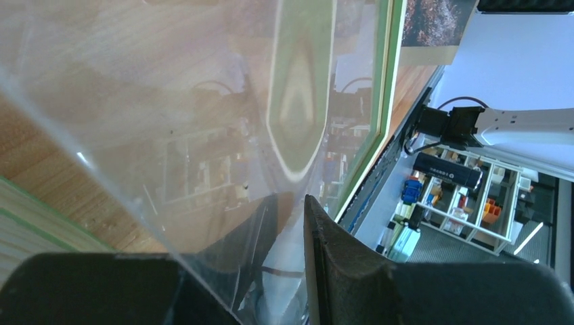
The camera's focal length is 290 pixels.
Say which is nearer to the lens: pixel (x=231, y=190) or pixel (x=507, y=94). pixel (x=231, y=190)
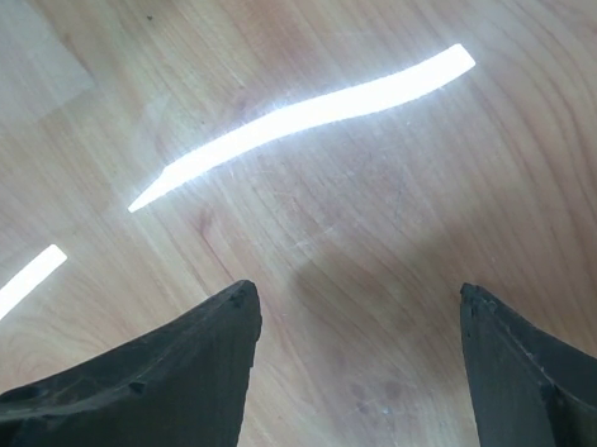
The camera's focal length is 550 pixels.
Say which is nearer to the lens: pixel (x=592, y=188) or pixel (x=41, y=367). pixel (x=592, y=188)
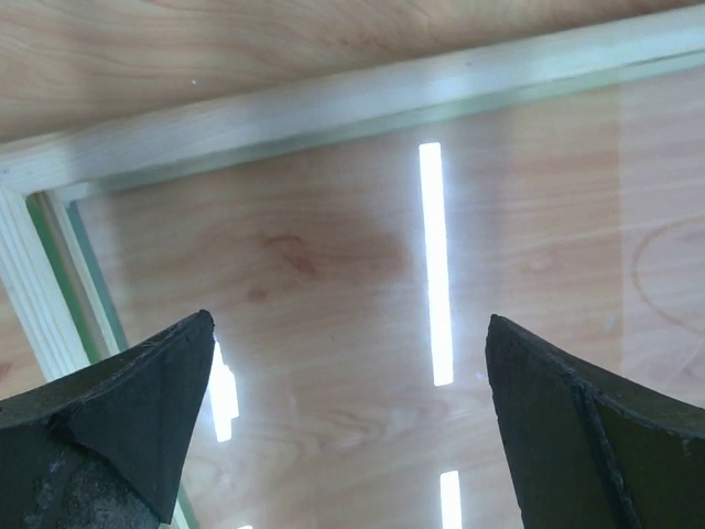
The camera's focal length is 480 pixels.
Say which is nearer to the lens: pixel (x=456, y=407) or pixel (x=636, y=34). pixel (x=636, y=34)
